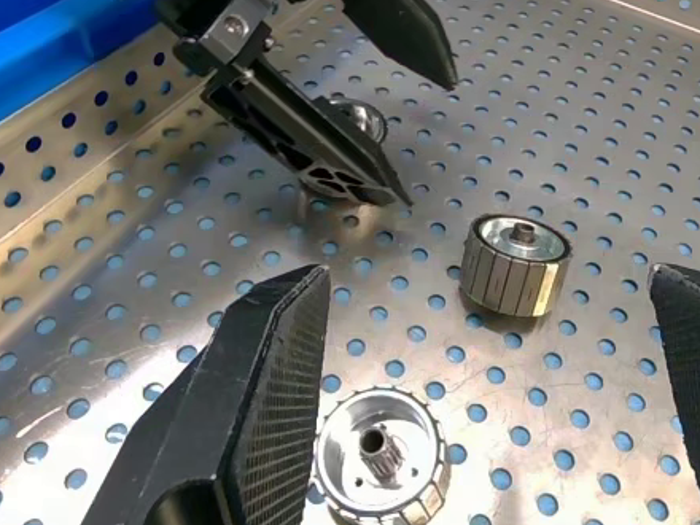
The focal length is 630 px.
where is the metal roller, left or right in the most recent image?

Right.

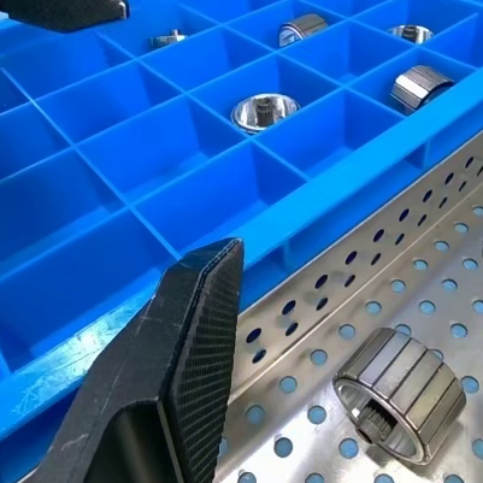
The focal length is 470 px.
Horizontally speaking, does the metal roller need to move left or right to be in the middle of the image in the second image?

Left.

